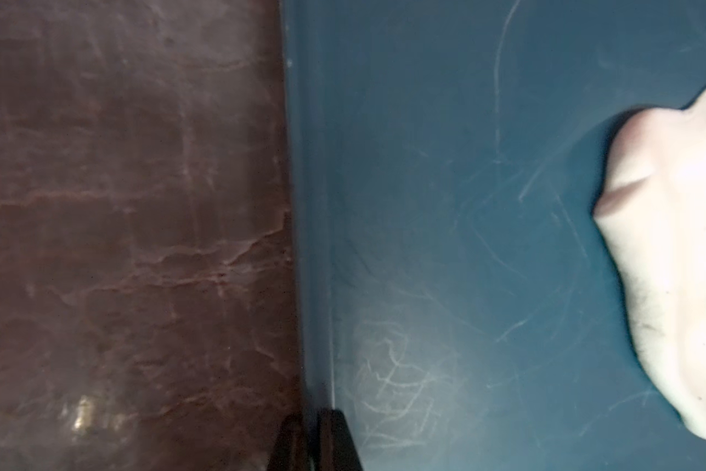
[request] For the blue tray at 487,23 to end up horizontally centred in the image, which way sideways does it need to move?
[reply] left
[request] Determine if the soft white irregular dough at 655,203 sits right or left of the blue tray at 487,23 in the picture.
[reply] right
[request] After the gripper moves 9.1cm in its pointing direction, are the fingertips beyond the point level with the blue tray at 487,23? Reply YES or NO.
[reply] YES
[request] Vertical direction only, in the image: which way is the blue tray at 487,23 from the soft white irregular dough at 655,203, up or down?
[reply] up
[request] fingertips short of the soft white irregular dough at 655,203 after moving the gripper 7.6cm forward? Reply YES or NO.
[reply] NO
